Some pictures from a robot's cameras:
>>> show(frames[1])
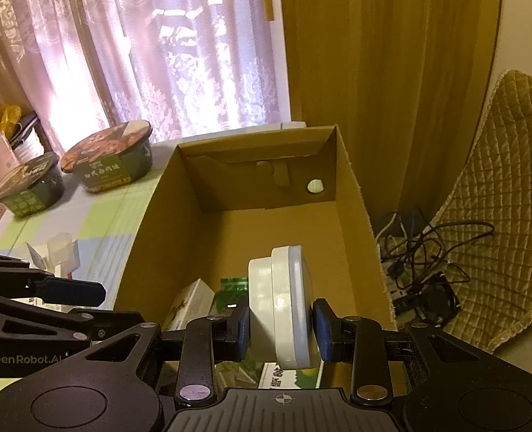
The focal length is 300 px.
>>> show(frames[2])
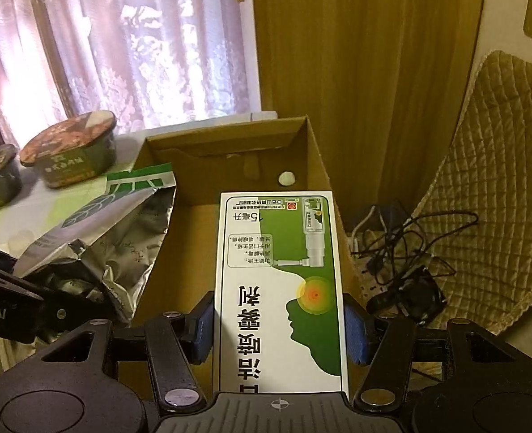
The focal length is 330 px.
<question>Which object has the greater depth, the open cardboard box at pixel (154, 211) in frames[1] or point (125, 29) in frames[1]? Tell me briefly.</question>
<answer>Point (125, 29) in frames[1] is further away.</answer>
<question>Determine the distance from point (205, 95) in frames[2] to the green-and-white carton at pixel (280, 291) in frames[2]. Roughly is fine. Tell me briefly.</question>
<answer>About 151 cm.</answer>
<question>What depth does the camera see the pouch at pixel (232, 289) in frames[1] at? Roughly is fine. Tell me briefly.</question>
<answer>It's roughly 35 cm from the lens.</answer>
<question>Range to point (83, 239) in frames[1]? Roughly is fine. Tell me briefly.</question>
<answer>I'd say 47 cm.</answer>
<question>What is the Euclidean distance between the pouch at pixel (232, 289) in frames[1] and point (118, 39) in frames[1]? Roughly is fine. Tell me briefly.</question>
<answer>Roughly 138 cm in a straight line.</answer>
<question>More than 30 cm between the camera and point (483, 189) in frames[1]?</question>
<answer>Yes.</answer>
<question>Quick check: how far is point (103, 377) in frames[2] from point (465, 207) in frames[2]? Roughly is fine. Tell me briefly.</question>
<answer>Somewhere around 75 cm.</answer>
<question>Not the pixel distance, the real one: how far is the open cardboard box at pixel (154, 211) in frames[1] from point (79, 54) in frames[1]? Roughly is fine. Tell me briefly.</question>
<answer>Looks like 136 cm.</answer>
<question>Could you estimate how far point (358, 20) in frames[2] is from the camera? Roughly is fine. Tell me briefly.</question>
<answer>About 55 cm from the camera.</answer>
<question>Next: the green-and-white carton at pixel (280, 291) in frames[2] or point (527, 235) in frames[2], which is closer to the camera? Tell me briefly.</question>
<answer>Should be the green-and-white carton at pixel (280, 291) in frames[2].</answer>
